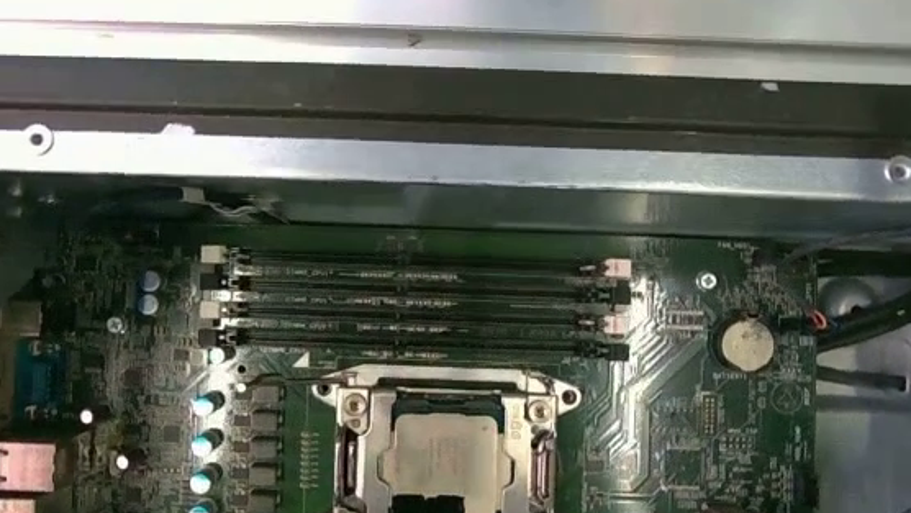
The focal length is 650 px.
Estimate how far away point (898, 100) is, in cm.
10.2
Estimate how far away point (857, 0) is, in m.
0.279
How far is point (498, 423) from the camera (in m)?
0.243
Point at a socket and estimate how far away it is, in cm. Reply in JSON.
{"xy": [567, 397], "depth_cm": 25.0}
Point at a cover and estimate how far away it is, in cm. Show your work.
Position in the image: (358, 449)
Endpoints: (332, 459), (556, 466)
Apparent size = √((556 - 332)² + (466 - 459)²) = 224 px
Real size ≈ 8.4 cm
Depth = focal length × real size / apparent size = 650 × 8.4 / 224 = 24.4 cm
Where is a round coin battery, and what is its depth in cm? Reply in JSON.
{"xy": [747, 345], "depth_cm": 24.4}
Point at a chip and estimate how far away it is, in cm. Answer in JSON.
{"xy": [439, 464], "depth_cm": 24.1}
